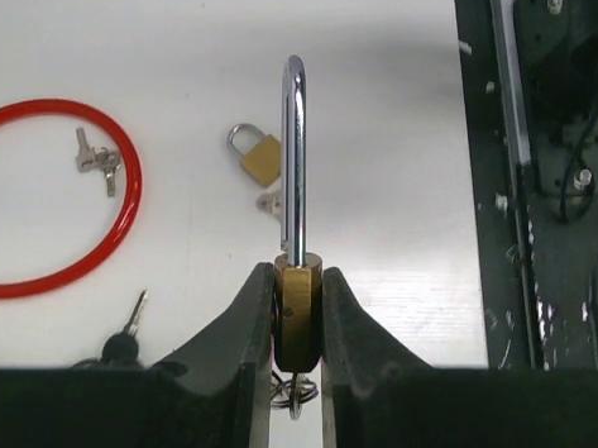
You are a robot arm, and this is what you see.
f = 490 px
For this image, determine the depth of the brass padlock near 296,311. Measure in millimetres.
Looks like 118 millimetres.
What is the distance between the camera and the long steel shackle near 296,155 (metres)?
Maybe 0.126 metres.
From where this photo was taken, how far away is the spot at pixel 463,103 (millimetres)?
435 millimetres.
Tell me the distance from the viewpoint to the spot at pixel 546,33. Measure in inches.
Close to 17.3 inches.
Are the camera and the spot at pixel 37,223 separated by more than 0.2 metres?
yes
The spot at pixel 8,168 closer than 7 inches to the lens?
no
